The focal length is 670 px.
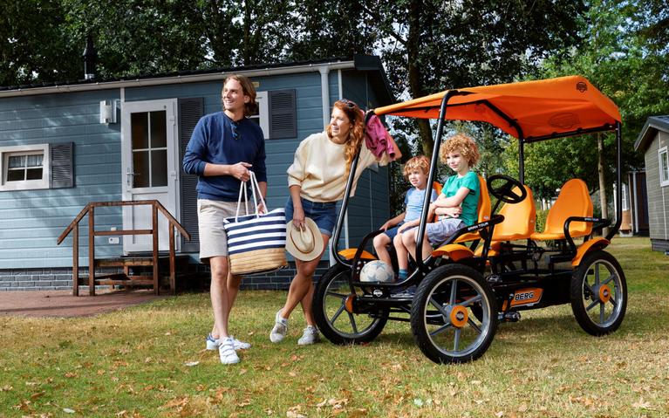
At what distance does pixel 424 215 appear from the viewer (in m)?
4.22

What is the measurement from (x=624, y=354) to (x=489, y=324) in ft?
3.05

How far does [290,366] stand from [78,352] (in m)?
1.85

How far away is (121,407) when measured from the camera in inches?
140

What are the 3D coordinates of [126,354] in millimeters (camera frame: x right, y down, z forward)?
(-1551, 1084, 4992)

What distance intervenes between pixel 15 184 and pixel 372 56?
6169 mm

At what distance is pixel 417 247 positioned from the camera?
4.17 meters

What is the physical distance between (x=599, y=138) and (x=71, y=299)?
22.0 m

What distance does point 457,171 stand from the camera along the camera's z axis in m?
5.04

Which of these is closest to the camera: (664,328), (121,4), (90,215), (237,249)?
(237,249)

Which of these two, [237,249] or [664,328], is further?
[664,328]

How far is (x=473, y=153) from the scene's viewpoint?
196 inches

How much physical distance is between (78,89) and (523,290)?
8.35m

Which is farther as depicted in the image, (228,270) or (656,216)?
(656,216)

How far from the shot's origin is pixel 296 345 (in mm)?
5031

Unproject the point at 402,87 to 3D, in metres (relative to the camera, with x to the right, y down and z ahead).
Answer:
(1.93, -3.44, 19.02)

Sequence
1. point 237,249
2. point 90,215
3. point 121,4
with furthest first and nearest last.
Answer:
1. point 121,4
2. point 90,215
3. point 237,249

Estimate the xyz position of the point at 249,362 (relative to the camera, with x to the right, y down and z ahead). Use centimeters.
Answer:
(-56, 101, 443)

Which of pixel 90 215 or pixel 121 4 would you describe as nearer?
pixel 90 215

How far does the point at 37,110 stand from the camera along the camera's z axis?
11.0 metres

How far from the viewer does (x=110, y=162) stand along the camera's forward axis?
35.1 feet

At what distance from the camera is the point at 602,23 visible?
28.2 m

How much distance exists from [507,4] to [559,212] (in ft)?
35.4
